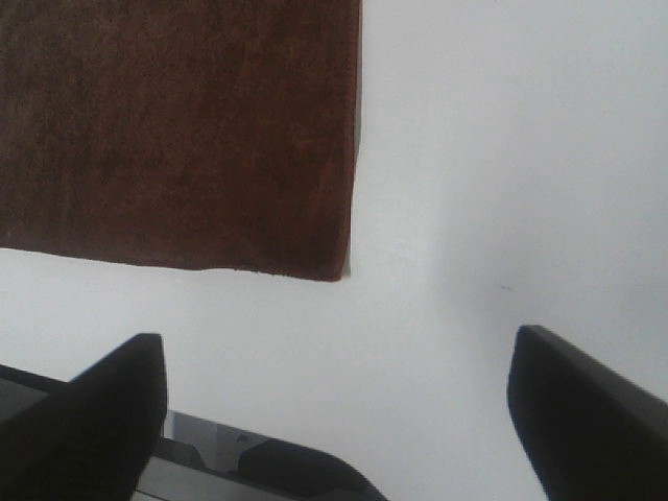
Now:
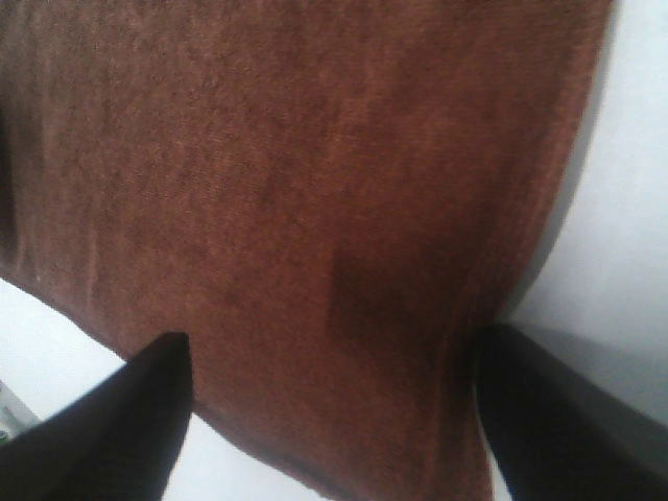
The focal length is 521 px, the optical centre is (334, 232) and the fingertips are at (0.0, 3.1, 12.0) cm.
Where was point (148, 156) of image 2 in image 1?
[116, 108]
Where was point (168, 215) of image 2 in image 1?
[133, 143]
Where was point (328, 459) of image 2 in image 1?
[254, 252]
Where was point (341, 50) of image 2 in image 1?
[243, 17]
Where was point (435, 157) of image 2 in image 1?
[296, 61]
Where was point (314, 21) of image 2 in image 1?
[227, 6]
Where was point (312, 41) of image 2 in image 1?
[227, 16]
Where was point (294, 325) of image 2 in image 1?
[227, 179]
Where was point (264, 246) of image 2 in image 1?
[204, 139]
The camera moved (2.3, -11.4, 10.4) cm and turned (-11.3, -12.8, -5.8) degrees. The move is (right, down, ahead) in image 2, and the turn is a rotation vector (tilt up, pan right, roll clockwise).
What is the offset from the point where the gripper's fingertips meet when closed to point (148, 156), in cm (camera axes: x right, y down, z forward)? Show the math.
Match in image 1: (116, 108)
Lens distortion: small
Without the rotation = (116, 108) rotated by (11.3, 12.8, 5.8) degrees = (251, -12)
Disparity in y = -12 - 156 = -168 px
Pixels from centre = -12 - 232 = -244 px
Depth = (focal length · move down - pixels from centre · move ahead) / disparity = (521 · (-11.4) - (-244) · 10.4) / (-168) = (-5939.4 - (-2537.6)) / (-168) = -3401.8 / (-168) = 20.2 cm
Right of the camera = (x - centre x) · depth / focal length = (148 - 334) · 20.2 / 521 = -7.2 cm
Down from the camera = (y - centre y) · depth / focal length = (156 - 232) · 20.2 / 521 = -2.9 cm
Offset = (right, down, depth) - fingertips = (-7.2, -2.9, 20.2) - (0.0, 3.1, 12.0) = (-7.2, -6.0, 8.2) cm
Between the fingers? no
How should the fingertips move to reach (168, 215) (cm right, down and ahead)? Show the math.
Match in image 1: (133, 143)
Lens distortion: small
Without the rotation = (133, 143) rotated by (11.3, 12.8, 5.8) degrees = (266, 26)
Disparity in y = 26 - 215 = -189 px
Pixels from centre = 26 - 232 = -206 px
Depth = (focal length · move down - pixels from centre · move ahead) / disparity = (521 · (-11.4) - (-206) · 10.4) / (-189) = (-5939.4 - (-2142.4)) / (-189) = -3797 / (-189) = 20.1 cm
Right of the camera = (x - centre x) · depth / focal length = (168 - 334) · 20.1 / 521 = -6.4 cm
Down from the camera = (y - centre y) · depth / focal length = (215 - 232) · 20.1 / 521 = -0.7 cm
Offset = (right, down, depth) - fingertips = (-6.4, -0.7, 20.1) - (0.0, 3.1, 12.0) = (-6.4, -3.8, 8.1) cm
Between the fingers? no
